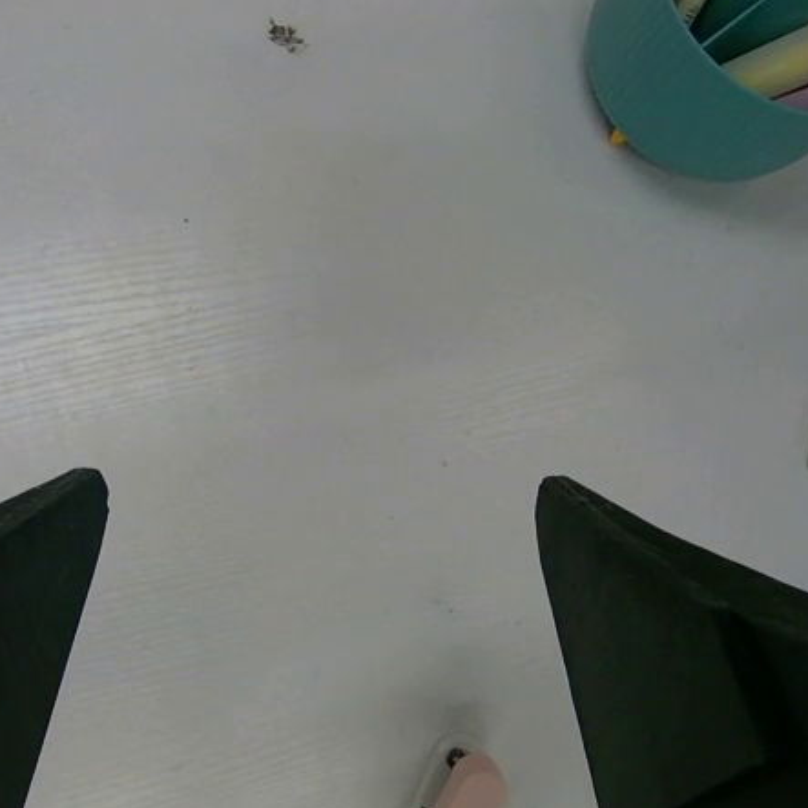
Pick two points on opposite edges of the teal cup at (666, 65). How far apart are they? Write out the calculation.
Physical span ≈ 12.7 cm
Endpoints: (591, 16), (804, 156)
Apparent span = sqrt((804 - 591)^2 + (156 - 16)^2) = 255 px
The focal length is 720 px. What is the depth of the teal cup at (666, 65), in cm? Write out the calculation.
Depth = focal length * physical span / apparent span = 720 * 12.7 / 255 = 35.9 cm
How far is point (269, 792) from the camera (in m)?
0.333
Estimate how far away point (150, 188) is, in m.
0.363
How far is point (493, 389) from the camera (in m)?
0.371
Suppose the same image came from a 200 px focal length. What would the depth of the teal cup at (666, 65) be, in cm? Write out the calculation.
Depth = focal length * physical span / apparent span = 200 * 12.7 / 255 = 10.0 cm
